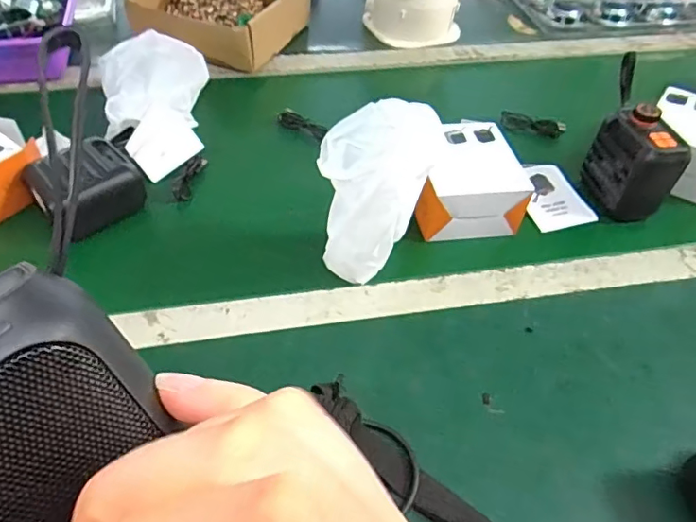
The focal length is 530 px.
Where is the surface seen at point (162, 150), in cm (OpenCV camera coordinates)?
(-20.9, -12.4, 58.0)

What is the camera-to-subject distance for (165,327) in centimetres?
44.0

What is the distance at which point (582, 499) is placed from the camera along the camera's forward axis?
37.6 centimetres

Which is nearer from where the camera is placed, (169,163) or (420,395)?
(420,395)

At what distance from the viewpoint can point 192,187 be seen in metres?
0.582

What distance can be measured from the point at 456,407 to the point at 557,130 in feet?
1.381

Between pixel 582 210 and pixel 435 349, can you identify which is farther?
pixel 582 210

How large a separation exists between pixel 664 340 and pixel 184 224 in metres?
0.482

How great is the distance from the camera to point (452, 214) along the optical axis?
0.520m

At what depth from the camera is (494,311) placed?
47.9 centimetres

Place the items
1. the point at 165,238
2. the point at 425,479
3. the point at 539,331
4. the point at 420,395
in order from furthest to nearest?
the point at 165,238, the point at 539,331, the point at 420,395, the point at 425,479

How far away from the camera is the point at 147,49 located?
646mm

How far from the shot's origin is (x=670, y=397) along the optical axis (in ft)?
1.440

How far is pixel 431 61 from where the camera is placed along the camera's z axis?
787mm

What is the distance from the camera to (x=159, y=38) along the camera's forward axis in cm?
65.4

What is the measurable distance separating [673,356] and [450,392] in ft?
0.661

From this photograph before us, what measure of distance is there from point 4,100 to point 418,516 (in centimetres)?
78.6

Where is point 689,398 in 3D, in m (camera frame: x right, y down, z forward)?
(0.272, 0.110, 0.439)

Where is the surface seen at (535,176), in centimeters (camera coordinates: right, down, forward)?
(21.3, -9.6, 61.6)

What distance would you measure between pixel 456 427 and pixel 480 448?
0.022 m

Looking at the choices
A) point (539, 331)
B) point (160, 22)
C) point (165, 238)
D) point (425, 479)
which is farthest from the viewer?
point (160, 22)

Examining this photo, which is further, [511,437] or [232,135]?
[232,135]

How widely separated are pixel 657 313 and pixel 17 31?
0.779 m
